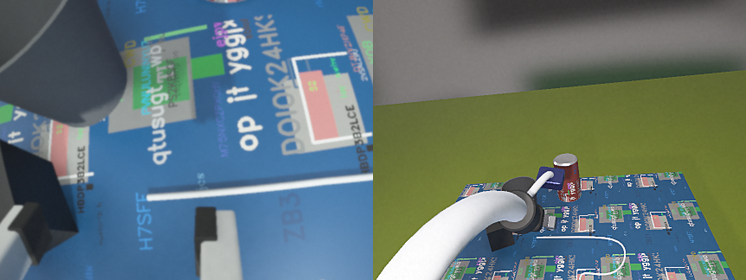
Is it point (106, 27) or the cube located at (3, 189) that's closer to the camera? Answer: The cube located at (3, 189).
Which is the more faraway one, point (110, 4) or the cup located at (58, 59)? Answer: Point (110, 4).
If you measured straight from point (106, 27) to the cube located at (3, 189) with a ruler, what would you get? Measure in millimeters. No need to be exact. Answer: 107 mm.
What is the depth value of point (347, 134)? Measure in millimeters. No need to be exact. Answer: 164 mm.
